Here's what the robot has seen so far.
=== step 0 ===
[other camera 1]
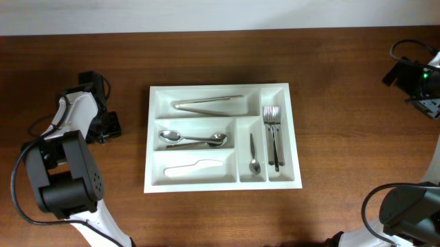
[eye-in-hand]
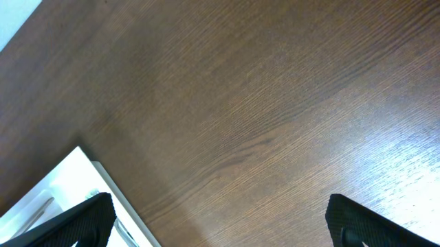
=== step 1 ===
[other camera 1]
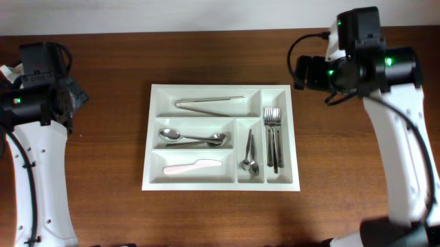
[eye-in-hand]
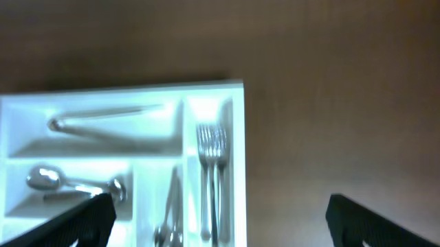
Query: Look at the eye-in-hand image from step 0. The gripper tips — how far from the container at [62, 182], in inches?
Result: 14.6 inches
